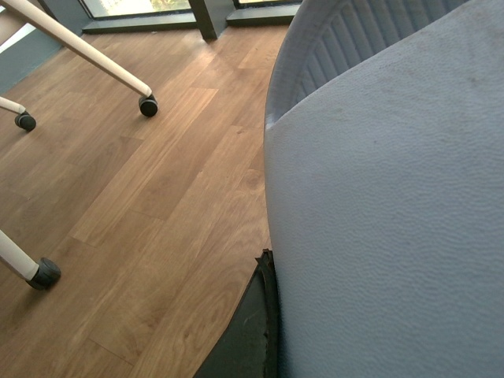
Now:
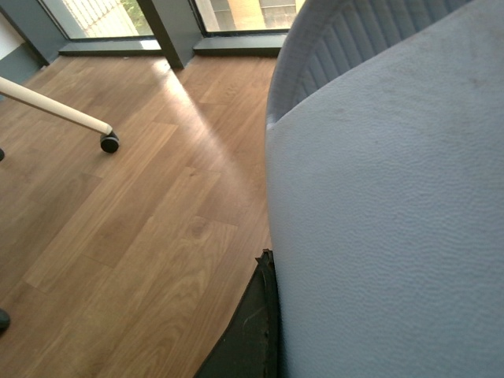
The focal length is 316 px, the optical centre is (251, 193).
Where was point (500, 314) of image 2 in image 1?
on the gripper
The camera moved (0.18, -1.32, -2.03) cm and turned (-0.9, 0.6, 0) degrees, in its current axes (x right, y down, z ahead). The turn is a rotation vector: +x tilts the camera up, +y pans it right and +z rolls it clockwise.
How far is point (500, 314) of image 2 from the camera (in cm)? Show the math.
Match in image 1: it moves with the camera, so can't triangulate
Depth ≈ 5.6 cm
